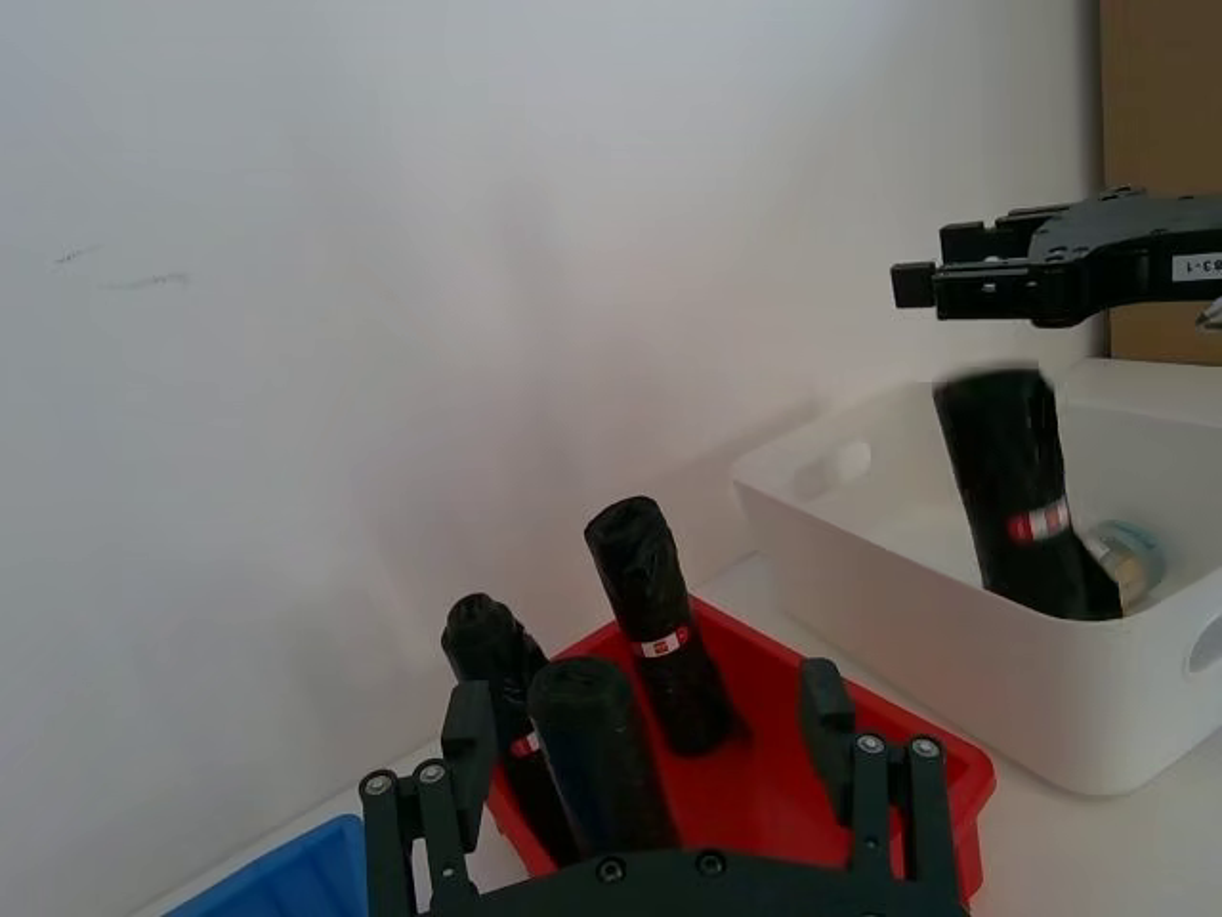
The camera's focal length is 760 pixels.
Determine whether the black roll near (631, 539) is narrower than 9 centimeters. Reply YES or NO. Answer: YES
